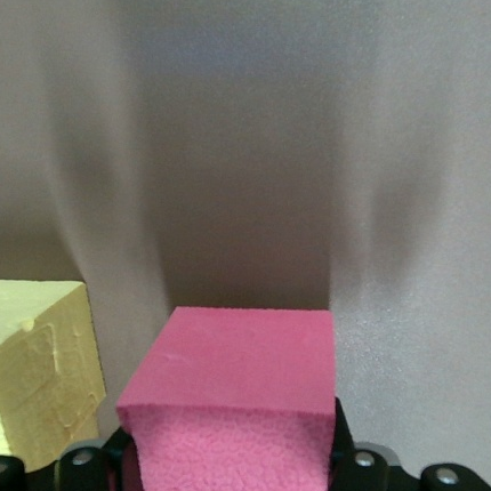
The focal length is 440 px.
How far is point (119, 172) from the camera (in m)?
0.17
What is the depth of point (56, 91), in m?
0.17
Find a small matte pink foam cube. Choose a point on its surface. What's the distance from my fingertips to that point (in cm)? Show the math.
Where the fingertips would meet: pixel (240, 432), depth ≈ 16.4 cm
Small matte pink foam cube: pixel (225, 408), depth ≈ 11.7 cm
Ahead = object depth - fingertip depth = 11.7 - 16.4 = -4.7 cm
Right of the fingertips ≈ -0.1 cm
Down from the fingertips ≈ -2.4 cm
Distance = sqrt(ahead^2 + right^2 + down^2) = sqrt((-4.7)^2 + (-0.1)^2 + (-2.4)^2) = 5.3 cm
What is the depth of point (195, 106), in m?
0.16
